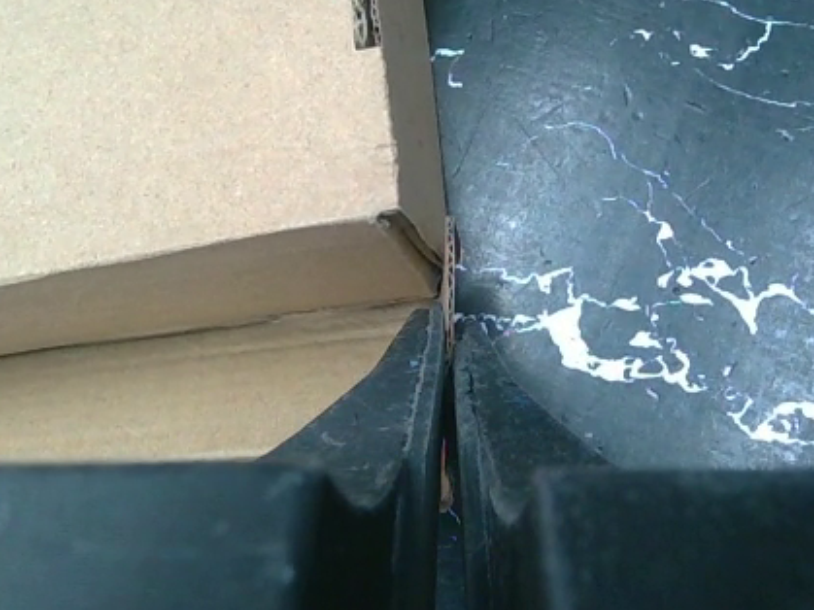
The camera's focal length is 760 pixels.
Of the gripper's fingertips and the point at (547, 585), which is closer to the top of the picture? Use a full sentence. The gripper's fingertips are closer to the top edge than the point at (547, 585).
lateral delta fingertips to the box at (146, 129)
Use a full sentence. Measured left/right from the fingertips, the box sits 0.053 m left.
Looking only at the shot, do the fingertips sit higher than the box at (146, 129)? No.
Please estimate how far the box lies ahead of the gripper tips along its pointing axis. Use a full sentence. The approach depth from the fingertips to the box is about 0.019 m.
